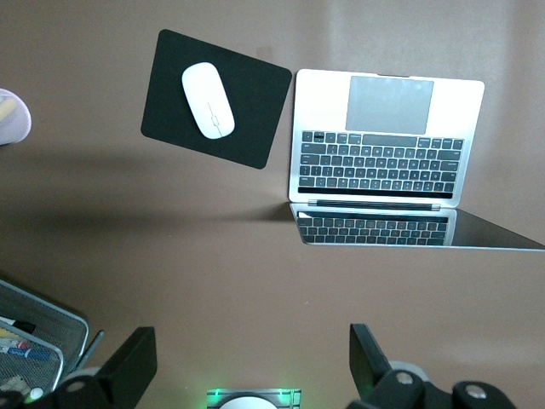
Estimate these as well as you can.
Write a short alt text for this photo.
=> An open silver laptop, a white mouse on a black pad and a mesh organizer sit on a brown surface, seen from a robot gripper's camera.
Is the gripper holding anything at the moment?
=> No, its jaws are open and nothing is between them.
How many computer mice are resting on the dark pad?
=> Just one
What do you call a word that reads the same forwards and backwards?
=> A palindrome
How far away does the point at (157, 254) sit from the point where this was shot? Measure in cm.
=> 58.4
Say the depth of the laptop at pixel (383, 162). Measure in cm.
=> 55.1
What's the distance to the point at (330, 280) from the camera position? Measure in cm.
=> 61.8
